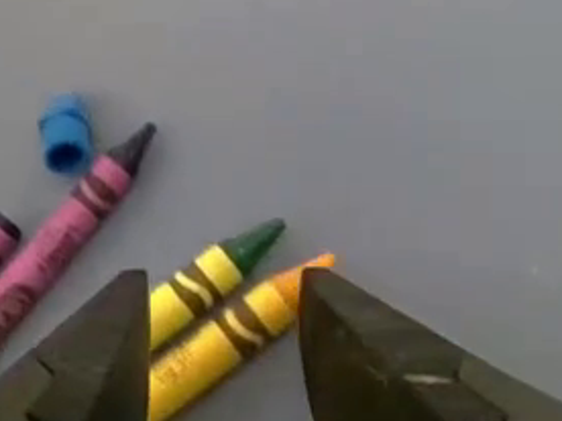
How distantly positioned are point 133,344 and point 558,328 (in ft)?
0.242

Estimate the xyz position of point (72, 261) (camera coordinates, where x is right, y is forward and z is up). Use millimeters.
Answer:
(-44, 134, -11)

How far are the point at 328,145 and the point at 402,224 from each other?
0.074ft

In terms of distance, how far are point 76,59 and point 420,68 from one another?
8.1 cm

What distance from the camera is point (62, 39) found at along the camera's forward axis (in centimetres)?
16.3

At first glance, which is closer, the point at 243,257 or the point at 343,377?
the point at 343,377

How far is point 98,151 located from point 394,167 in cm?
6.4

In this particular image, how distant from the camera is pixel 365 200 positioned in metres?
0.132

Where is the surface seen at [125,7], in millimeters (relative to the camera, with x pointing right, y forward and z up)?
(-40, 165, 52)

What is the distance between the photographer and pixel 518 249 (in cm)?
12.4

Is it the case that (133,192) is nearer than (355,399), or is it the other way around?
(355,399)

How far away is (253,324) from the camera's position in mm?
119

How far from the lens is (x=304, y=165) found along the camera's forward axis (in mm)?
137

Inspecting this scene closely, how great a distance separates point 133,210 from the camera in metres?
0.138

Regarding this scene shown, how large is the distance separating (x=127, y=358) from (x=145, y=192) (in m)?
0.069

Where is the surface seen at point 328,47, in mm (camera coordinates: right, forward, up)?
(10, 149, 36)

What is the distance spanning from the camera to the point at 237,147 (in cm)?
14.1

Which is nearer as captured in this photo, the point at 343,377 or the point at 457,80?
the point at 343,377

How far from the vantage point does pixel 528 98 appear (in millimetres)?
137

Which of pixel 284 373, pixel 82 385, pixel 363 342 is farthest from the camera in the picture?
pixel 284 373

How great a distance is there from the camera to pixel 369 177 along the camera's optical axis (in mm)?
134

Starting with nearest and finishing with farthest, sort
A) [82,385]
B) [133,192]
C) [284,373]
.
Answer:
[82,385] → [284,373] → [133,192]

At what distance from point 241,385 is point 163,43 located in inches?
3.30
